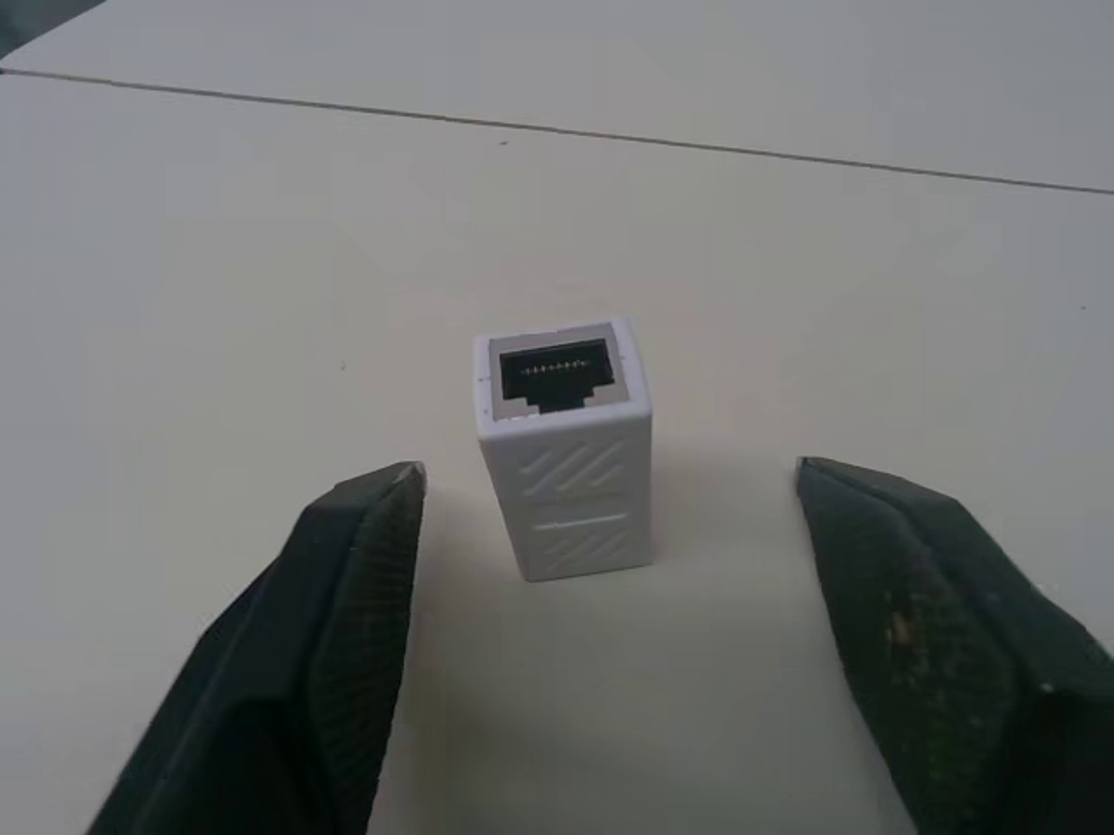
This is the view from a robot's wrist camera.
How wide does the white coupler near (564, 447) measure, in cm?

roughly 2.0 centimetres

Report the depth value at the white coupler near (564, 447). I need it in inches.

roughly 3.2 inches

